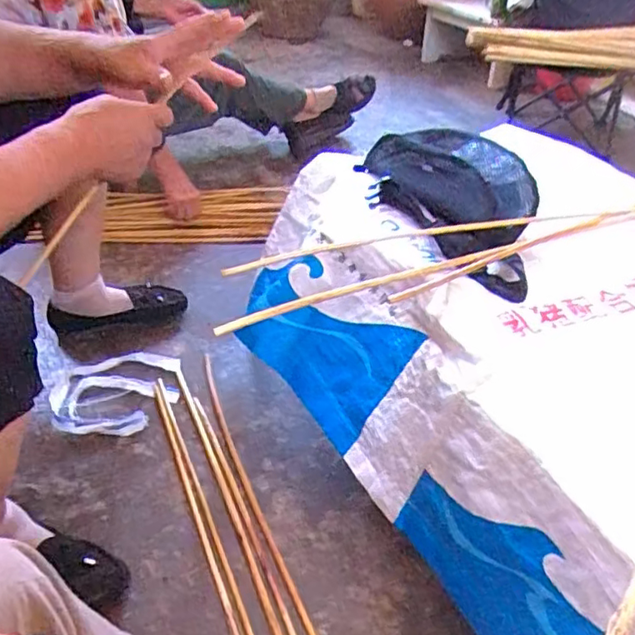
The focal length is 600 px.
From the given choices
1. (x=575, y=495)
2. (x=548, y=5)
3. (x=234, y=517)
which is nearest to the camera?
(x=575, y=495)

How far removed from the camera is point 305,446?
885mm

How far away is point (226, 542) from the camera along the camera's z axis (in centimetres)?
76.5

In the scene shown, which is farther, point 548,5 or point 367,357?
point 548,5

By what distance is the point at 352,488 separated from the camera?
0.81 metres

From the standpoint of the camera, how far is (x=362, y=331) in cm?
72.6

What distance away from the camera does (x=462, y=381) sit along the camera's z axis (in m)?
0.58

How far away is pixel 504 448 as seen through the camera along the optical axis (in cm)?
52.9

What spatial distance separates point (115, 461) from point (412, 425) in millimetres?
458

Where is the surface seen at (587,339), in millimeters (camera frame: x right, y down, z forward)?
(275, 23, 607)

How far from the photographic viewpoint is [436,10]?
1.75 metres

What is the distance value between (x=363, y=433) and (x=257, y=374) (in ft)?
1.14

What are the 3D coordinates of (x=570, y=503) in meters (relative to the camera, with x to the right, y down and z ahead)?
(0.203, 0.150, 0.478)

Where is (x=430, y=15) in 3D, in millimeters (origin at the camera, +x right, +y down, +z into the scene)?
(335, -895, 1764)

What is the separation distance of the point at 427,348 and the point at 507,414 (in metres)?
0.13

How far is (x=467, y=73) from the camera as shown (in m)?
1.76

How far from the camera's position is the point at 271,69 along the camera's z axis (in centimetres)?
215.0

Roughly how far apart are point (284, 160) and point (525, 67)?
0.67m

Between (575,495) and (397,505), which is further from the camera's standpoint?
(397,505)

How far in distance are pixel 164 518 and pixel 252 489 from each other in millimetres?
121

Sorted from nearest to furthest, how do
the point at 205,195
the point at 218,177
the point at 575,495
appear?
1. the point at 575,495
2. the point at 205,195
3. the point at 218,177

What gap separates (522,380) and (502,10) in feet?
4.46

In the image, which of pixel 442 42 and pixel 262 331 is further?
pixel 442 42
